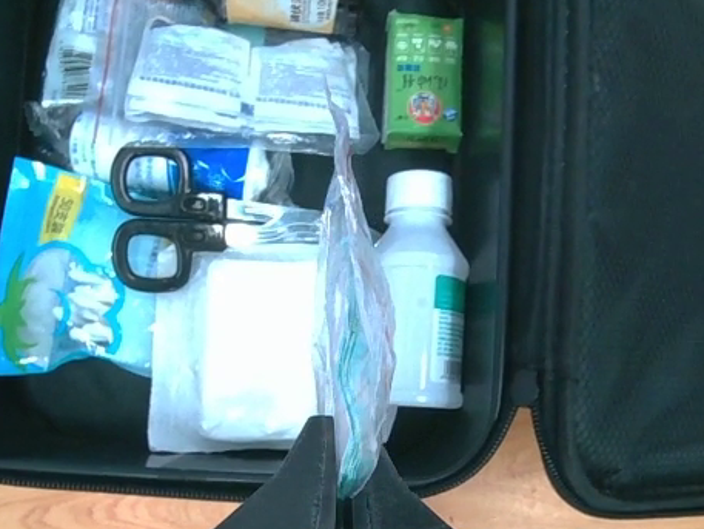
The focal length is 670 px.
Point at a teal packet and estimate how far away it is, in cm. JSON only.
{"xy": [65, 315], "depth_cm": 27.9}
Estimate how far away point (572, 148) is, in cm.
24.1
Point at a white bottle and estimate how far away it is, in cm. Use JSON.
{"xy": [424, 262], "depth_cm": 28.4}
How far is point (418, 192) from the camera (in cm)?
28.8
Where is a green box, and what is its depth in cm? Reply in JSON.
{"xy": [424, 39], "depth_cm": 30.2}
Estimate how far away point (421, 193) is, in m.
0.288
